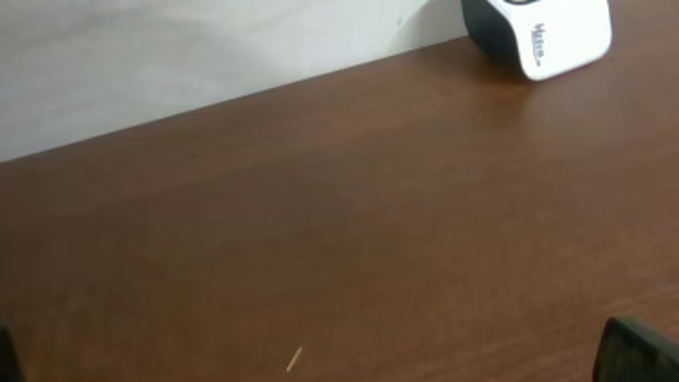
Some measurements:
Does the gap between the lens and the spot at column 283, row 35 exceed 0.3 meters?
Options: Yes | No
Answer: Yes
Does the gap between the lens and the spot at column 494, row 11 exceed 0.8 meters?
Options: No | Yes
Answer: No
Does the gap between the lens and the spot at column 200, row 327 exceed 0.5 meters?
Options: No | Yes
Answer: No
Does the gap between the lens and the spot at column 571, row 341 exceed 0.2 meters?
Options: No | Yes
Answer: Yes
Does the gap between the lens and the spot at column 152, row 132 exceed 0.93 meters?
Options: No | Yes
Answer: No
